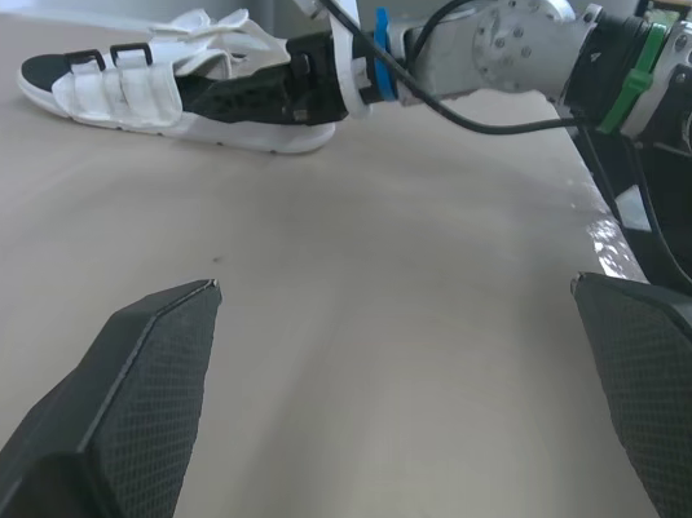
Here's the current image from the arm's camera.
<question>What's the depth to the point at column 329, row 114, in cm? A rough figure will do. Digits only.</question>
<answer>35</answer>
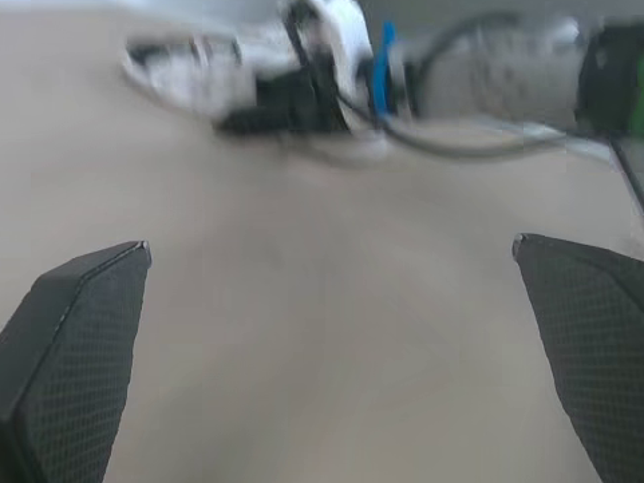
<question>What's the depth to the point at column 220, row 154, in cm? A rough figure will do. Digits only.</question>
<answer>38</answer>
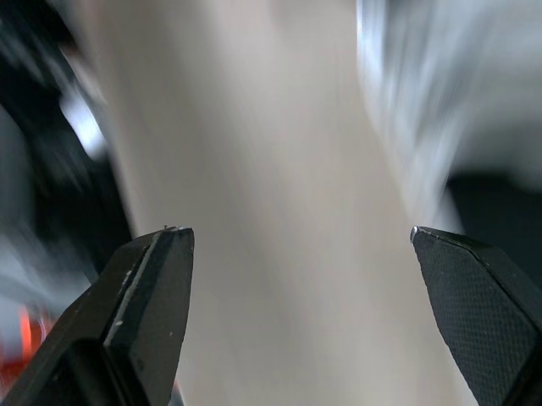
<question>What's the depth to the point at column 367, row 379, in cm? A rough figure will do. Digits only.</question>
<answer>12</answer>
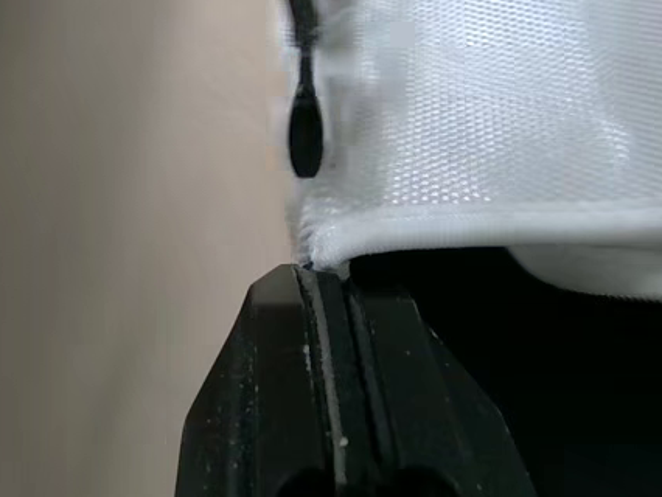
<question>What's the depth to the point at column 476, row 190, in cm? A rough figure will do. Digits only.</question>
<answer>9</answer>
